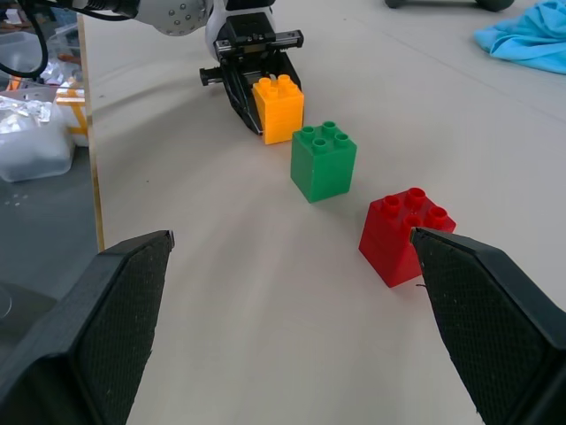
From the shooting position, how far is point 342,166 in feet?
0.74

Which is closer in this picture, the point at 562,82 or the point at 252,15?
the point at 252,15

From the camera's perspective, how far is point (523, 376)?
0.06m

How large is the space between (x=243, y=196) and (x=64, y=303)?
0.599 ft

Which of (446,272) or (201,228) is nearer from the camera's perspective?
(446,272)

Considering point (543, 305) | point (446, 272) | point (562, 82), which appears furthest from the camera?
point (562, 82)

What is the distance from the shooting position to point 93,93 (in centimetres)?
34.7

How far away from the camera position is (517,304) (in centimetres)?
6.3

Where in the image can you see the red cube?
(404, 234)

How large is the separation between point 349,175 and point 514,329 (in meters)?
0.18

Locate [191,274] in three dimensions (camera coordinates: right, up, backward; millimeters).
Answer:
(-48, -36, -195)

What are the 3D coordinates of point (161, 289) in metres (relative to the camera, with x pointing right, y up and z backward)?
(-0.031, -0.021, -0.093)

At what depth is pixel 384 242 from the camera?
0.595 ft

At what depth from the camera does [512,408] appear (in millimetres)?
63

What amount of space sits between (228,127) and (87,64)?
0.23m

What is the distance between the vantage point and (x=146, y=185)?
250 millimetres

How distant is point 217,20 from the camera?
0.987 ft

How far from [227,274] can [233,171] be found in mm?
93
